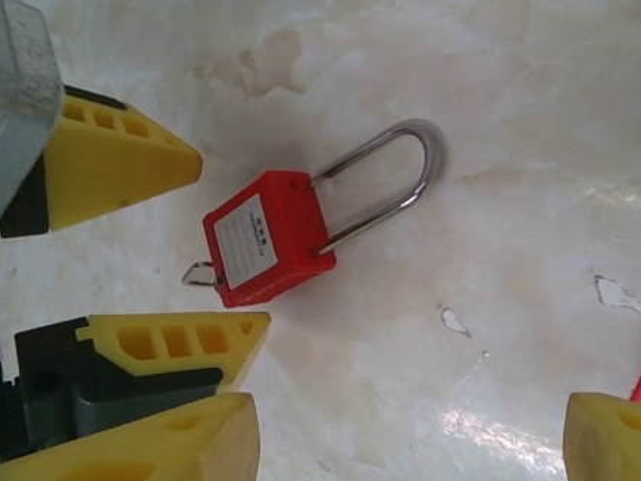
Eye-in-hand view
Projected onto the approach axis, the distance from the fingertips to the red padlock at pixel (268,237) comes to 11 centimetres.
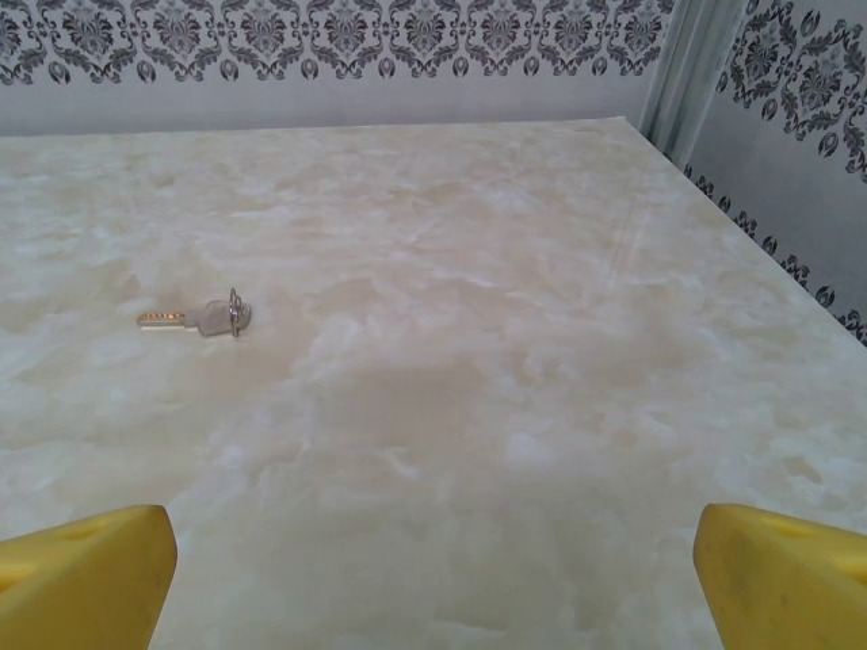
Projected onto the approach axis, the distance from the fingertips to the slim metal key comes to 17 centimetres.
